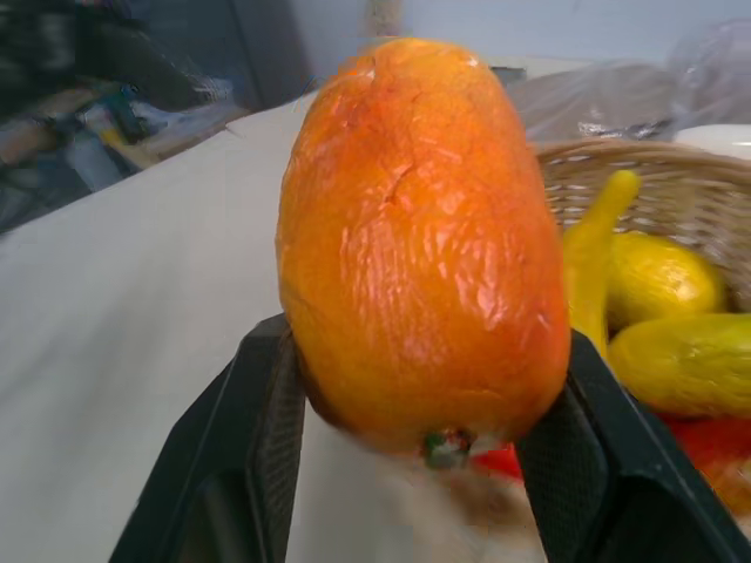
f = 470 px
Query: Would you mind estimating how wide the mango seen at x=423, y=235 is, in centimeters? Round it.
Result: The mango seen at x=423, y=235: about 5 centimeters.
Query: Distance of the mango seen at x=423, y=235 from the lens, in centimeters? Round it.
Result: It's 6 centimeters away.
